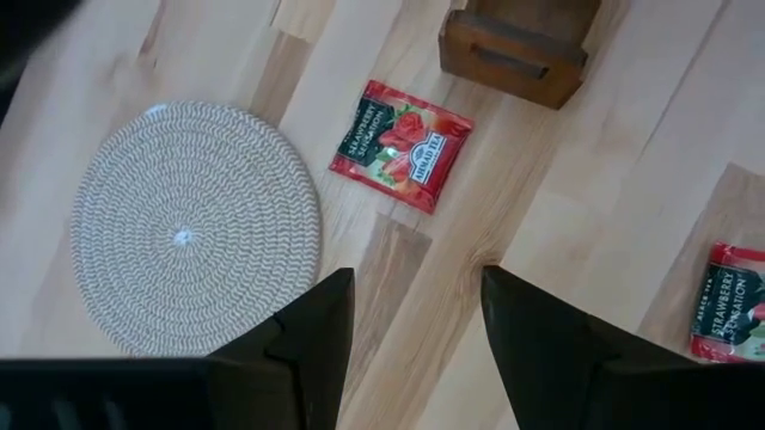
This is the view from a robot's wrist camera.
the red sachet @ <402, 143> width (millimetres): 69
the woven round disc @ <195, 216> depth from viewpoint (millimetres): 272
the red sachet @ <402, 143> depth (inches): 9.8
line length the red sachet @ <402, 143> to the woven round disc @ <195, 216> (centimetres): 15.4
